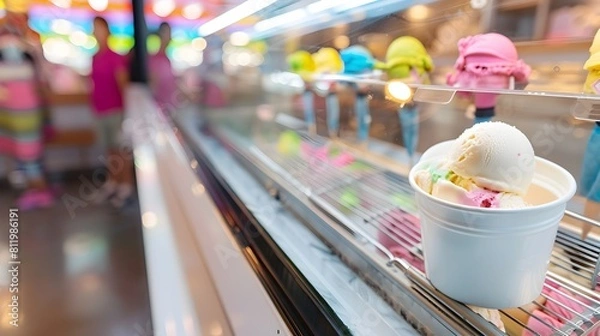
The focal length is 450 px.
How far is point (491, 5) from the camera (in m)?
0.409
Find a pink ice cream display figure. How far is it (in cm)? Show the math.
Location: (487, 70)
Endpoints: (475, 122), (496, 33)
Apparent size = sqrt((496 - 475)**2 + (122 - 33)**2) = 91 px
Actual size ~ 7.6 cm
Depth = focal length * actual size / apparent size = 450 * 7.6 / 91 = 37.6 cm
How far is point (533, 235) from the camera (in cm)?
26.3
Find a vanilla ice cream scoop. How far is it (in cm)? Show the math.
Location: (494, 157)
Endpoints: (452, 146), (533, 169)
Apparent size = sqrt((533 - 452)**2 + (169 - 146)**2) = 84 px
Actual size ~ 5.2 cm
Depth = focal length * actual size / apparent size = 450 * 5.2 / 84 = 27.9 cm
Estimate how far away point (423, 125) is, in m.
0.491
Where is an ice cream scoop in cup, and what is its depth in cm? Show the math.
Location: (489, 216)
Endpoints: (487, 306), (493, 122)
Apparent size = sqrt((493 - 487)**2 + (306 - 122)**2) = 184 px
Actual size ~ 11.3 cm
Depth = focal length * actual size / apparent size = 450 * 11.3 / 184 = 27.6 cm
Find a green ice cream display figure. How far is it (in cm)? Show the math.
Location: (411, 72)
Endpoints: (405, 36), (411, 164)
Apparent size = sqrt((411 - 405)**2 + (164 - 36)**2) = 128 px
Actual size ~ 13.5 cm
Depth = focal length * actual size / apparent size = 450 * 13.5 / 128 = 47.5 cm
